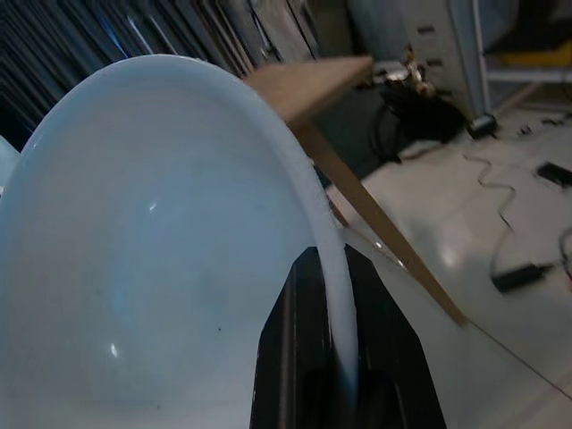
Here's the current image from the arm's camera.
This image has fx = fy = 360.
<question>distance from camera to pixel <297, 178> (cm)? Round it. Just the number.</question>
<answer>8</answer>
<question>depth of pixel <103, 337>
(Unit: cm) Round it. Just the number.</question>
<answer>15</answer>
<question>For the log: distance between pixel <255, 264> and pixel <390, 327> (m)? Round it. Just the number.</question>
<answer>0.06</answer>
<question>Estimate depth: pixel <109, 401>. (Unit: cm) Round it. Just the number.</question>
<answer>14</answer>
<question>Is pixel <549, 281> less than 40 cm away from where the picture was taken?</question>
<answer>nope</answer>
